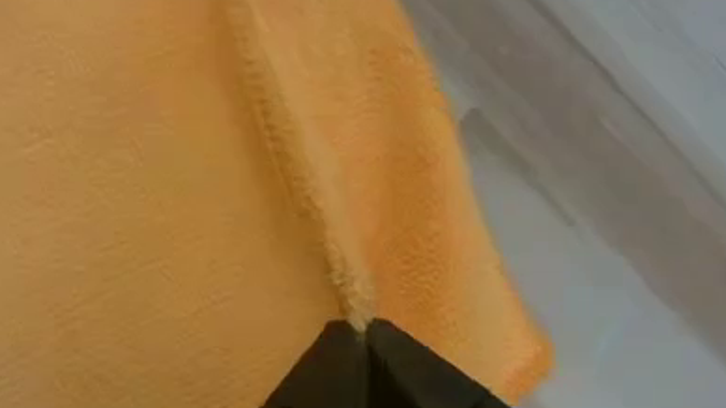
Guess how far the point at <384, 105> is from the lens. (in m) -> around 0.139 m
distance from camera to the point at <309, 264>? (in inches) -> around 5.1 in
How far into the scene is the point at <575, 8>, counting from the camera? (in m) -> around 0.164 m
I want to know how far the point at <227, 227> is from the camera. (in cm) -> around 12.6 cm
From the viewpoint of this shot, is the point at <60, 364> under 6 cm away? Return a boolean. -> false
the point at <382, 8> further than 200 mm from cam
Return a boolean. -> false
